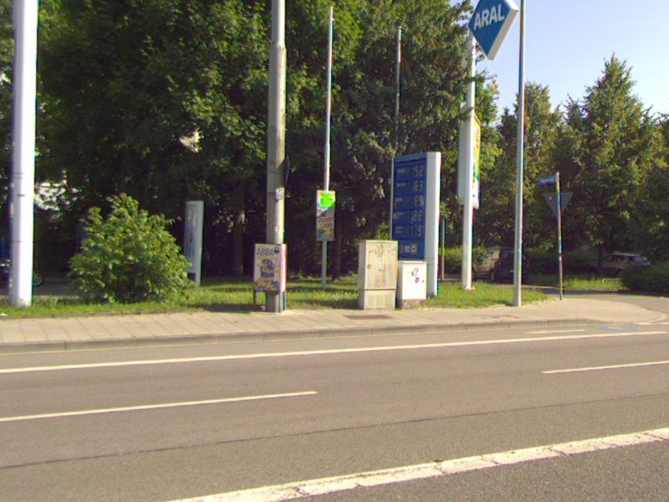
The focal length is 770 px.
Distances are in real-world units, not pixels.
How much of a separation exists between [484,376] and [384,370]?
1214 mm

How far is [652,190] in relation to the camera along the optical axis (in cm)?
3004

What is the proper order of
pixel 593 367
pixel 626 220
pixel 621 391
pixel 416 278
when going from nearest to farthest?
pixel 621 391 → pixel 593 367 → pixel 416 278 → pixel 626 220

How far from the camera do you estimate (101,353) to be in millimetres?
10704

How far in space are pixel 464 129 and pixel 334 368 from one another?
13.2 metres

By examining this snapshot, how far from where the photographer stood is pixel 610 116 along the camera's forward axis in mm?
37131

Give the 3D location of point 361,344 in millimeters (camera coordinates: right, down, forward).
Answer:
(425, 1348, 11699)

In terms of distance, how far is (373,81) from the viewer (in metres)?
22.1

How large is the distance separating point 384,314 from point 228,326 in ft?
10.7

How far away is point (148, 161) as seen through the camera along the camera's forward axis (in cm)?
2327

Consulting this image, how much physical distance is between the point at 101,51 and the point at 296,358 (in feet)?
46.6

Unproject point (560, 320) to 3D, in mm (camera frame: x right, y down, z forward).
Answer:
(4548, 1348, 15259)

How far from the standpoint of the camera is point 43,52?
2120cm

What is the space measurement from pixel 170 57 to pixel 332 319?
947 cm

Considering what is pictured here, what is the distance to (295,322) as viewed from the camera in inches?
528

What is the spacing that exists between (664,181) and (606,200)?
692 centimetres

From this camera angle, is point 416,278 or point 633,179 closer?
point 416,278

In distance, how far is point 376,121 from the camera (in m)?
21.8

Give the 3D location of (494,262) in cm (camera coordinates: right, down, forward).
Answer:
(794, 55, 3762)

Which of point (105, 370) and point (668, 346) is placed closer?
point (105, 370)

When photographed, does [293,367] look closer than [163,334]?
Yes

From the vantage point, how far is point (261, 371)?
912 cm

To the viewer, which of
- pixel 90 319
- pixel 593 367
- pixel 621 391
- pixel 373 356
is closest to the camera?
pixel 621 391
